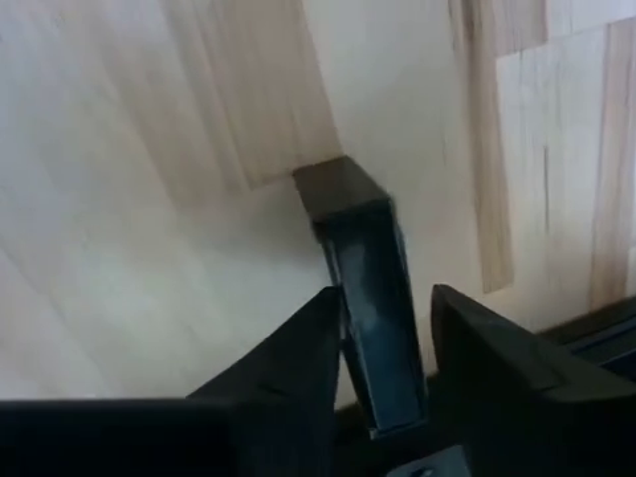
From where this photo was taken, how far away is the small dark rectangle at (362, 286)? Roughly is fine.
0.09 m
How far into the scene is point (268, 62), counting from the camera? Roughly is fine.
0.10 m
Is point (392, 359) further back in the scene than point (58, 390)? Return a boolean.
False
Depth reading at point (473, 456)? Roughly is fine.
0.08 m
